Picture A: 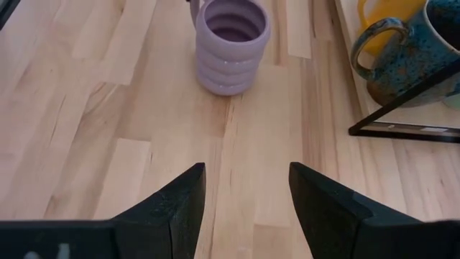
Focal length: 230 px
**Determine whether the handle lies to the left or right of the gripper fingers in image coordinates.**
right

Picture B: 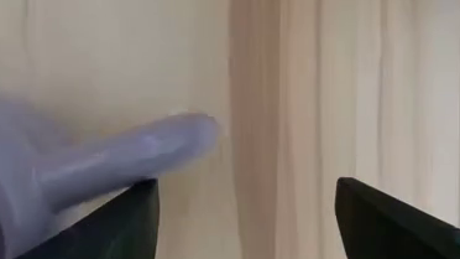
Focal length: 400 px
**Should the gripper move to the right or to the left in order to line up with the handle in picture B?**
left

